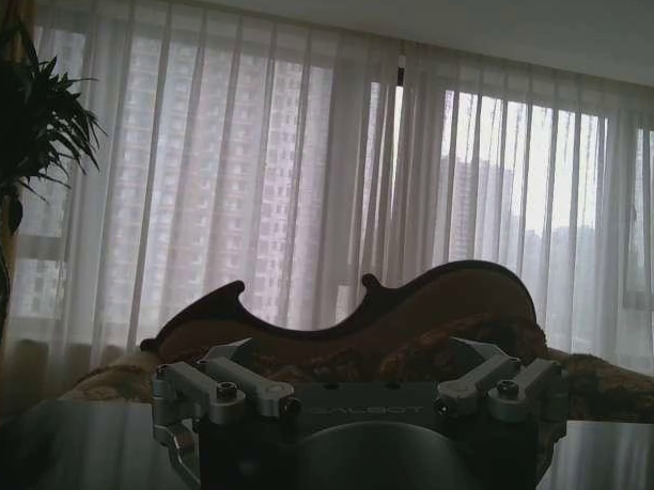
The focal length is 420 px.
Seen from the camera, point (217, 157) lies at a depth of 2.22 meters.
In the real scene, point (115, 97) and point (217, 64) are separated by 0.55 meters, point to point.
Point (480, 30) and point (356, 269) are 1.36 meters apart.
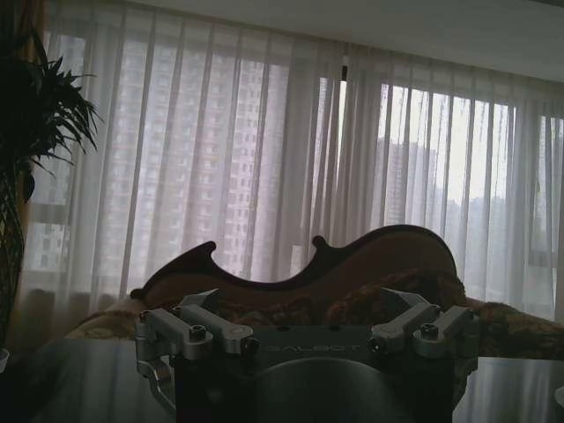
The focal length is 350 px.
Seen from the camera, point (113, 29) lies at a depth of 2.17 meters.
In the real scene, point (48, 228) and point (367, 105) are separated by 2.22 meters, point to point.
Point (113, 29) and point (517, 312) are 2.68 meters apart.
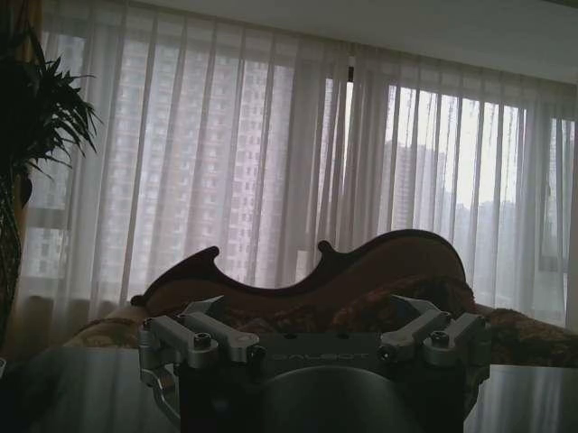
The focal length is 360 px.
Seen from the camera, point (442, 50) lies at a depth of 2.20 meters.
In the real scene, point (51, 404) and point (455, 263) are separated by 1.81 meters, point to point.
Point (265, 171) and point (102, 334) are 1.40 meters apart.
